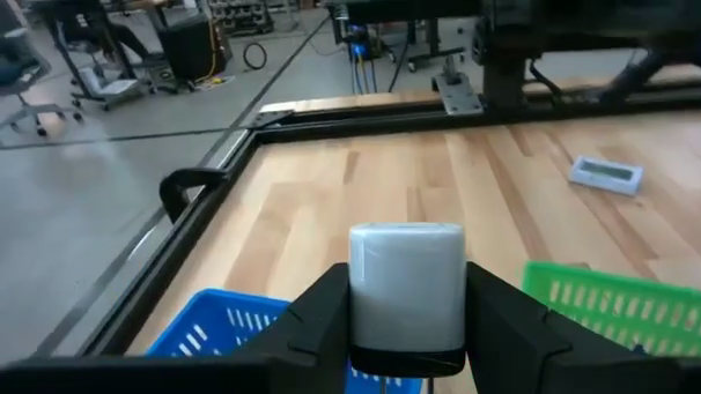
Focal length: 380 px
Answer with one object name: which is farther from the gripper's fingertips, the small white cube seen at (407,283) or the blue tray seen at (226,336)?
the blue tray
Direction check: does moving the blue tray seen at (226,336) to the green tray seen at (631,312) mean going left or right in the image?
right
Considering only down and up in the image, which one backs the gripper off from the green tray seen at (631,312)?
up
